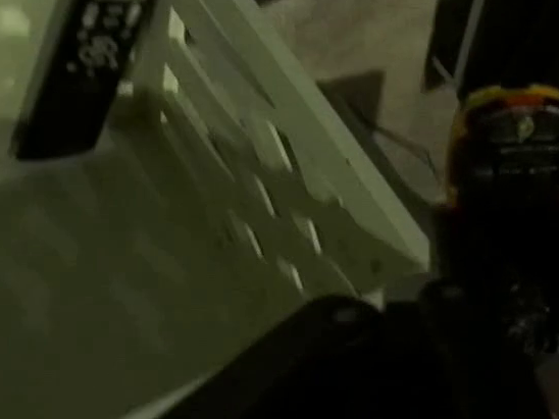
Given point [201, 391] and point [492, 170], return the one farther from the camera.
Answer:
Point [492, 170].
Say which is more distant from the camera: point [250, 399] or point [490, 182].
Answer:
Point [490, 182].
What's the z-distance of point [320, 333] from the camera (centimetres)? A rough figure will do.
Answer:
11 cm.
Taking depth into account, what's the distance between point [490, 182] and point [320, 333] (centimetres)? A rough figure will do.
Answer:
7 cm.
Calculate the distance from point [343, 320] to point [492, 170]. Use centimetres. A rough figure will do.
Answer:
7 cm.
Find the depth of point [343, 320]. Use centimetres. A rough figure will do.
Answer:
12 cm.
